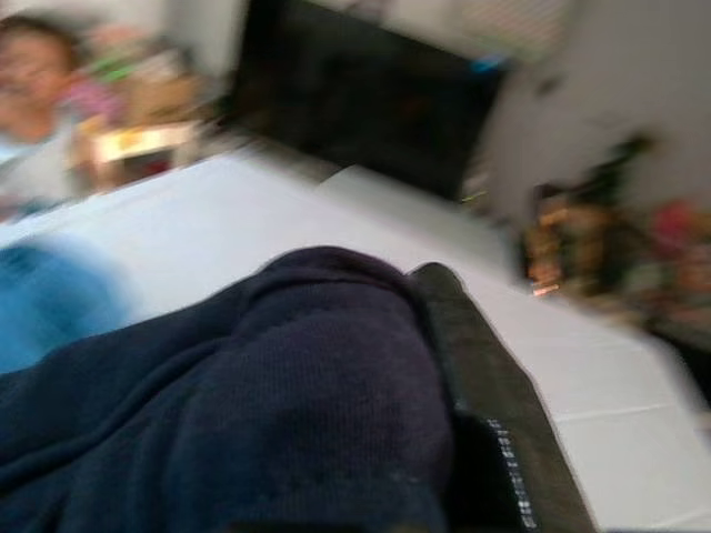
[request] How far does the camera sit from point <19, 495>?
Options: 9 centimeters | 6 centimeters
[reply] 9 centimeters
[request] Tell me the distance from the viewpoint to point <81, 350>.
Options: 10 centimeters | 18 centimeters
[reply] 10 centimeters
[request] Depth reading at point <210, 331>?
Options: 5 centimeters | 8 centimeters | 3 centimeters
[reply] 8 centimeters
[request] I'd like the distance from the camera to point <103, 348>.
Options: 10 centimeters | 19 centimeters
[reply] 10 centimeters
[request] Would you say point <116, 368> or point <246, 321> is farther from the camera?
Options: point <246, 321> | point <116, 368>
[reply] point <116, 368>
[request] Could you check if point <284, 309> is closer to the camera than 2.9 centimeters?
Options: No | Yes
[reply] No
